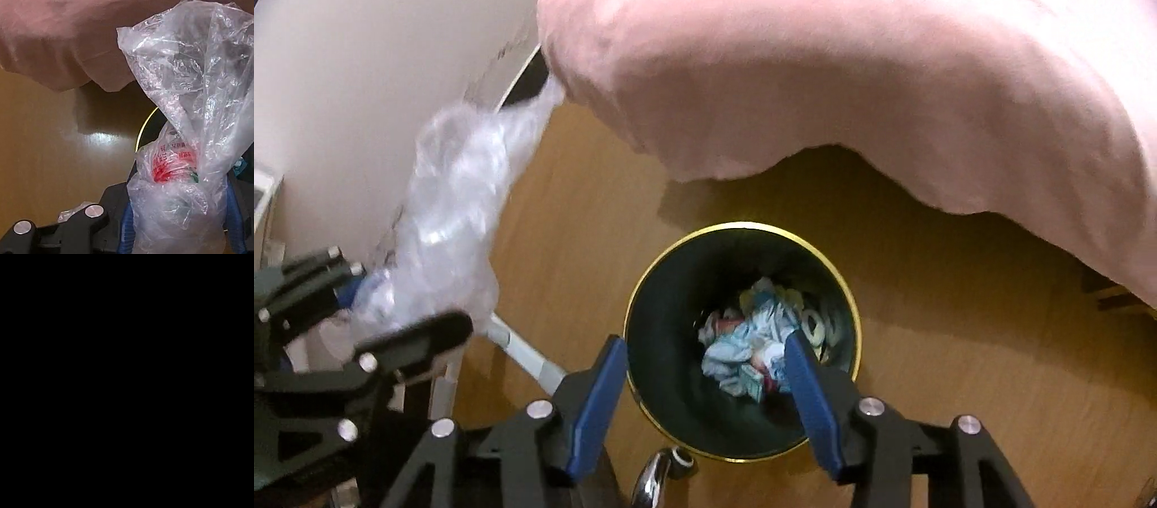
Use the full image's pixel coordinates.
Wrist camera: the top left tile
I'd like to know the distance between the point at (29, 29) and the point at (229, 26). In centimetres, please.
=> Straight line: 29.6 cm.
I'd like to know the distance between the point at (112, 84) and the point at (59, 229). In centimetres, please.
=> Straight line: 35.2 cm.
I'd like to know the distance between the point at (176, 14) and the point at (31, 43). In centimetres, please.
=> Straight line: 28.9 cm.
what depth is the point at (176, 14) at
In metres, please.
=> That's 0.099 m.
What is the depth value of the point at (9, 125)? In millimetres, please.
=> Close to 686 mm.
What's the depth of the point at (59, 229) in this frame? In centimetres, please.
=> 7.9 cm or so.
